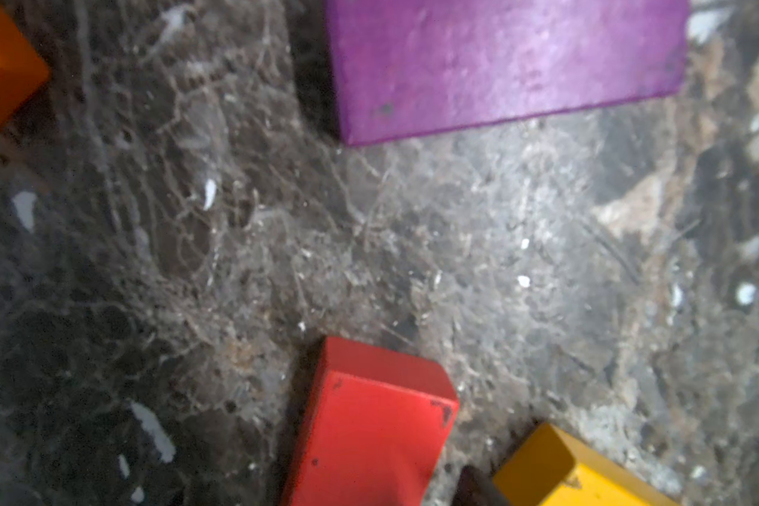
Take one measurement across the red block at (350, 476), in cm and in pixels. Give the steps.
Actual size ≈ 3.0 cm
Edges: (293, 460), (422, 496)
Size in the image = sqrt((422 - 293)^2 + (496 - 460)^2) = 134 px
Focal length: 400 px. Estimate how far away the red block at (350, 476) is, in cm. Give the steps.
Depth = focal length * actual size / size in the image = 400 * 3.0 / 134 = 9.0 cm
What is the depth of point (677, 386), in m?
0.10
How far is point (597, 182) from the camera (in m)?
0.09
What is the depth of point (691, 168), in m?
0.09
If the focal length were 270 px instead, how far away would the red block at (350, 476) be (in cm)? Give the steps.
Depth = focal length * actual size / size in the image = 270 * 3.0 / 134 = 6.0 cm
